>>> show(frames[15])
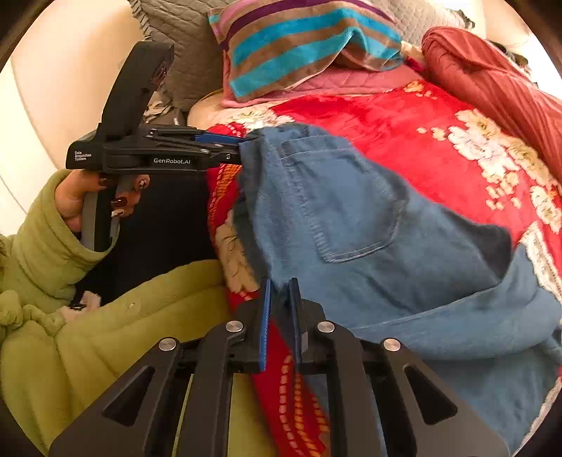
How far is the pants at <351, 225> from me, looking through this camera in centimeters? 15.7
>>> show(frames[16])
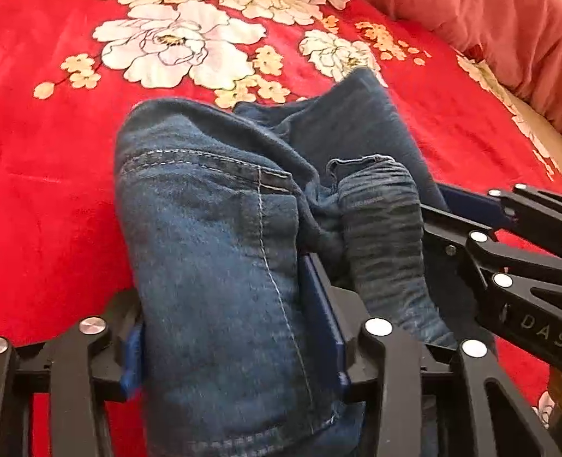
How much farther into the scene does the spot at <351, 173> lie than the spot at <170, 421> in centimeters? 6.6
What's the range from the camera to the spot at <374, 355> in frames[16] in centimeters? 7.6
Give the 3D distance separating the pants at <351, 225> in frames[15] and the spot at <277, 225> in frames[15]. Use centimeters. 5.8
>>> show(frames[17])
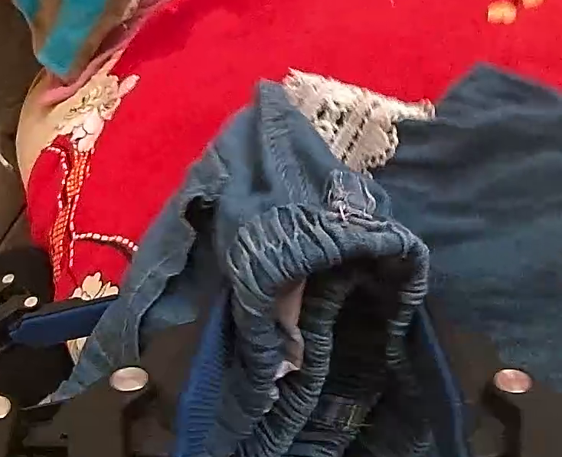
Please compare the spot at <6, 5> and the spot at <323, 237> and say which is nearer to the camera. spot at <323, 237>
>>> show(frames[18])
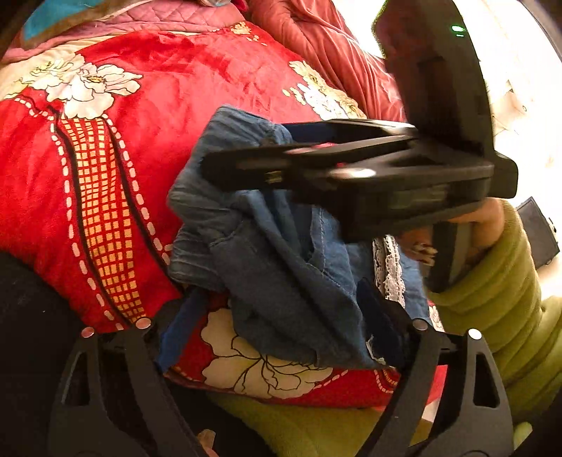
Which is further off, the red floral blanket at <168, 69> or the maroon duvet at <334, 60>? maroon duvet
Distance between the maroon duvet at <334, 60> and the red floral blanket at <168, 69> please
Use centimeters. 56.9
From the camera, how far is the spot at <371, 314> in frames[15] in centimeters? 12.3
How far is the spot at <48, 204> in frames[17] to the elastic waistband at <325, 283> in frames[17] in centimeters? 37.6
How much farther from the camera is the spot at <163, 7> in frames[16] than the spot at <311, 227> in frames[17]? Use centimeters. 18.3
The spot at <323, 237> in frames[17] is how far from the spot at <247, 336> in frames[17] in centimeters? 2.8
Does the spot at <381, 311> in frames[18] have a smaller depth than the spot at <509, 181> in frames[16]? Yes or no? yes
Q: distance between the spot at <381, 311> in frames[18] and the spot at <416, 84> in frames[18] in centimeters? 11.8
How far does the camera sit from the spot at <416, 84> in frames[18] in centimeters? 8.0
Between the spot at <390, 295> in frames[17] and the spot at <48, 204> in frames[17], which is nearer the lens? spot at <390, 295> in frames[17]
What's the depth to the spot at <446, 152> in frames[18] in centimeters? 6.2
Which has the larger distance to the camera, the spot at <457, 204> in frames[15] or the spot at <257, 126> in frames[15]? spot at <257, 126> in frames[15]
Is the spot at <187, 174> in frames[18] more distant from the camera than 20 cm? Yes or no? no
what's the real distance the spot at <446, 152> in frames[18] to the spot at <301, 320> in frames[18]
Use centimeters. 9.7
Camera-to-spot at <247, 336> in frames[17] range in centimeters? 10.4
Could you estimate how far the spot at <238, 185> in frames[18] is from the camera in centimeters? 8.4
